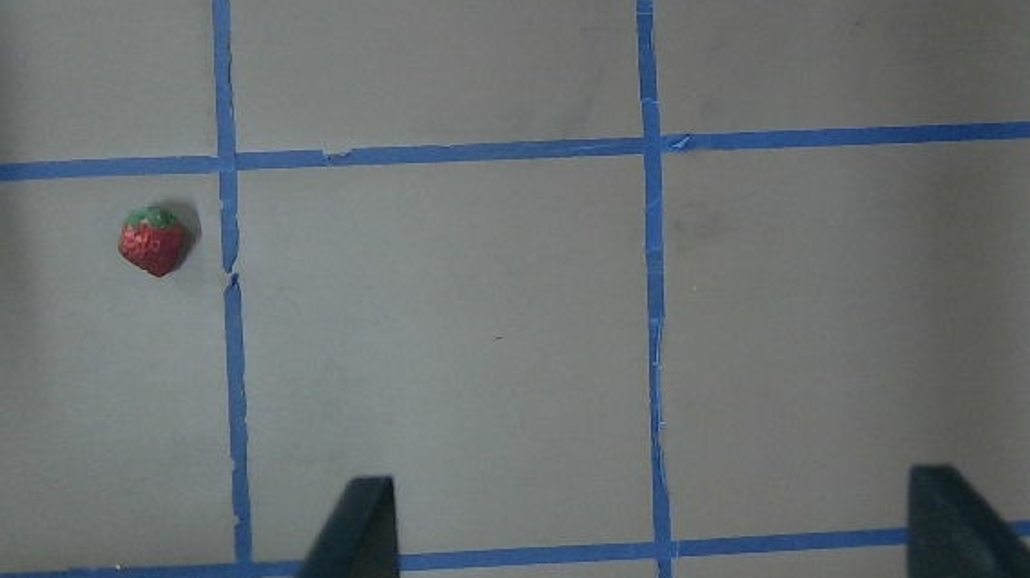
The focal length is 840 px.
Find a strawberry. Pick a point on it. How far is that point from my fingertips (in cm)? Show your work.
Where the fingertips would meet: at (646, 490), depth ≈ 16.0 cm
Strawberry: at (151, 243), depth ≈ 45.5 cm
Ahead = object depth - fingertip depth = 45.5 - 16.0 = 29.5 cm
Right of the fingertips ≈ -24.5 cm
Down from the fingertips ≈ -2.7 cm
Distance = sqrt(ahead^2 + right^2 + down^2) = sqrt(29.5^2 + (-24.5)^2 + (-2.7)^2) = 38.4 cm
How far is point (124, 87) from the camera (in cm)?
47.6
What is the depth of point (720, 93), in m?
0.487
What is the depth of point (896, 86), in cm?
49.0
